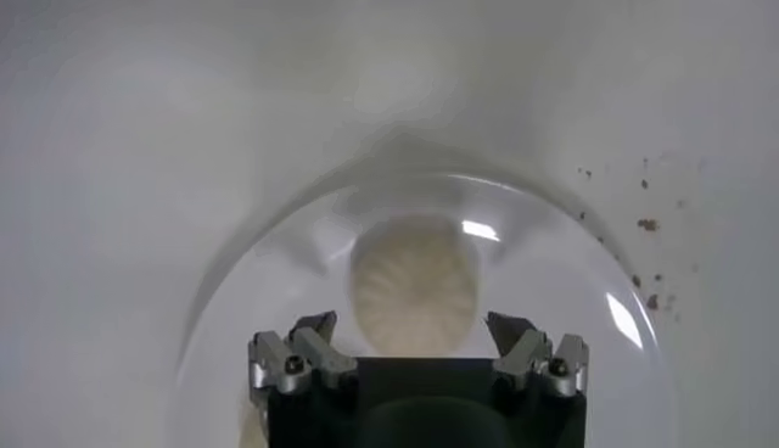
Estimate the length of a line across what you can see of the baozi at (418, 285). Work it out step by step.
Actual size ≈ 8.5 cm
Opposite edges: (349, 285), (477, 285)
Apparent size = 477 - 349 = 128 px
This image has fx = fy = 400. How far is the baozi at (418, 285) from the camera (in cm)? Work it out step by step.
Distance from the camera = focal length · actual size / apparent size = 400 · 8.5 / 128 = 26.6 cm
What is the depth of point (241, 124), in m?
0.265
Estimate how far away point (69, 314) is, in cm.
25.2
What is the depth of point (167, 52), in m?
0.265
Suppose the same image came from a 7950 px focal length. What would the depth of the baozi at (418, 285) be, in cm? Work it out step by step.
Distance from the camera = focal length · actual size / apparent size = 7950 · 8.5 / 128 = 527.9 cm
